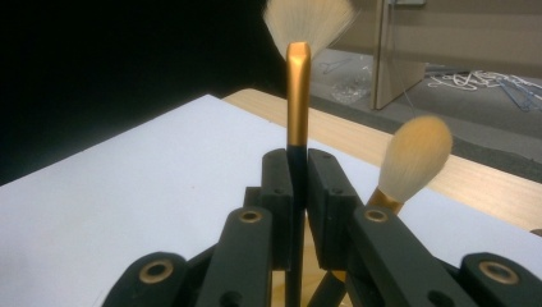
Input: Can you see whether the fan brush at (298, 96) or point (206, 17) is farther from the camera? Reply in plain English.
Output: Probably point (206, 17).
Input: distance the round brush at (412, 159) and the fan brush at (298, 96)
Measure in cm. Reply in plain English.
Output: roughly 5.6 centimeters
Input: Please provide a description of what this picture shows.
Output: A black robotic gripper holds a fan-shaped brush with a gold ferrule above a white-topped table, with a rounded brush behind it and cables on the floor in the background.
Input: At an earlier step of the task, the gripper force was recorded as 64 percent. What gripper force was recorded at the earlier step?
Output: 64 percent
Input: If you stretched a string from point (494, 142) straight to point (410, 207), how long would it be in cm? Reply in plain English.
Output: ~158.9 centimeters
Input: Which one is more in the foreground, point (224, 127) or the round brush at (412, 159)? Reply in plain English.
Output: The round brush at (412, 159) is closer to the camera.
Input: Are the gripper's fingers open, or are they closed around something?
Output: Closed around a brush handle
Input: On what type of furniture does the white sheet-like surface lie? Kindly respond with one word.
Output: Table
